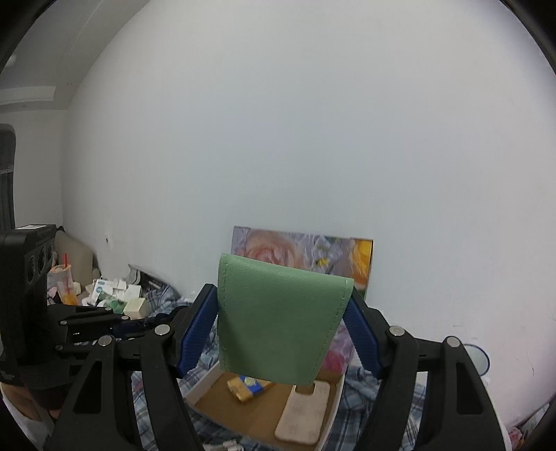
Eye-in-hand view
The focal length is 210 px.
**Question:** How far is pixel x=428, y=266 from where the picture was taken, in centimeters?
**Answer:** 33.1

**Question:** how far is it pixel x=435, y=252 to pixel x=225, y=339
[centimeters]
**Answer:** 39.1

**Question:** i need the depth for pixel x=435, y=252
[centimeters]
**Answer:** 32.1

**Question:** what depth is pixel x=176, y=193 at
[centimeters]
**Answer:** 55.0

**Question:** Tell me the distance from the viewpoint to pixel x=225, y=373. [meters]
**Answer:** 0.362

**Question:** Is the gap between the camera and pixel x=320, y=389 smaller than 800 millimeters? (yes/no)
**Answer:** yes

